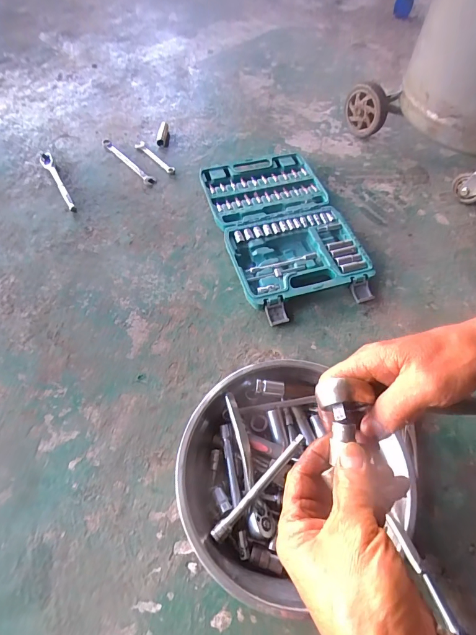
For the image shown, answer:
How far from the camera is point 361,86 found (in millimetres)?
823

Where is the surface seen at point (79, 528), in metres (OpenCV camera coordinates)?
(-0.200, 0.266, 0.439)

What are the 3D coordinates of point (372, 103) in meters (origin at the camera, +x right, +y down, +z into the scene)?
(0.320, -0.511, 0.828)

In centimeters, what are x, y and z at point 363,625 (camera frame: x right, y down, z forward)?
(5.7, 13.9, 15.7)

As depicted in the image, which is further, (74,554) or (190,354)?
(190,354)

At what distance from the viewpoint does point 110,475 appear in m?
0.472

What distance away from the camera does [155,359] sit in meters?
0.561

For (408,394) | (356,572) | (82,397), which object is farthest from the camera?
(82,397)

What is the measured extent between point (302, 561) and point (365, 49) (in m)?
1.436

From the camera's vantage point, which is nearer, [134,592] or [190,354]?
[134,592]

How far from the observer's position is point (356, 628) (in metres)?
0.158

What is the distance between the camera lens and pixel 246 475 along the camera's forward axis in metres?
0.431

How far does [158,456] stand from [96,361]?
0.184m

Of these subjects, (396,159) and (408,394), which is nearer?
(408,394)

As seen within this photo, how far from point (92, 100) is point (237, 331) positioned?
2.530 feet

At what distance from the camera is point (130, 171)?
0.784 meters

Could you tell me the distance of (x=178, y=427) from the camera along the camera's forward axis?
1.665 feet

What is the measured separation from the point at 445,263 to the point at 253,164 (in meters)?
0.459

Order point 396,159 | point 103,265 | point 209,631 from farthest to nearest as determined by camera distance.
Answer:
point 396,159 → point 103,265 → point 209,631

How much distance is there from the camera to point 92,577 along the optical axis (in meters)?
0.415

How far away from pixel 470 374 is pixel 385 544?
0.120m

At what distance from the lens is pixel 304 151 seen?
84.7 centimetres

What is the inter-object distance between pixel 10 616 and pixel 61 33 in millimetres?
1431
